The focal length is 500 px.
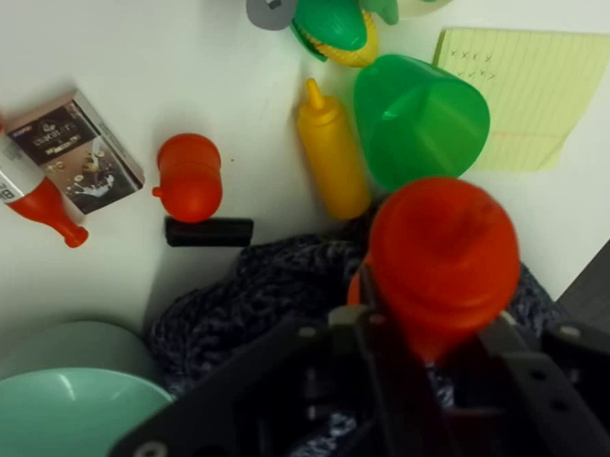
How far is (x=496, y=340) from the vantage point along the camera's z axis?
0.385 ft

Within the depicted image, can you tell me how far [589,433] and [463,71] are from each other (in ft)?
1.086

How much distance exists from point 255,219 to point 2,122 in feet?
0.617

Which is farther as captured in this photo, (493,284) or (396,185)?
(396,185)

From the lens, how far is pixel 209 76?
33.2cm

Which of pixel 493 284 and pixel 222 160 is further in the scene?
pixel 222 160

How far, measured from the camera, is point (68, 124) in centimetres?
30.9

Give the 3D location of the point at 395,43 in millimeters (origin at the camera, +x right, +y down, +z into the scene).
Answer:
(62, -128, 347)

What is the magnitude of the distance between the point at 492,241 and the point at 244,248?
0.320 metres

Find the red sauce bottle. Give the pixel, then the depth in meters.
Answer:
(446, 251), 0.121 meters

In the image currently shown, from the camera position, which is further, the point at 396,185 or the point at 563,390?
the point at 396,185

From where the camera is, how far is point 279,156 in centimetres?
38.2

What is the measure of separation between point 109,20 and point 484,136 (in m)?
0.238

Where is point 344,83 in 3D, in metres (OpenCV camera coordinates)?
(0.028, -0.103, 0.356)

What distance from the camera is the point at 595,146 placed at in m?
0.440

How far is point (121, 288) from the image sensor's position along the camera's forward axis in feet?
1.397

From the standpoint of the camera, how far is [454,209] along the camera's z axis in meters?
0.127

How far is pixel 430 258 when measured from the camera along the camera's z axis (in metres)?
0.121
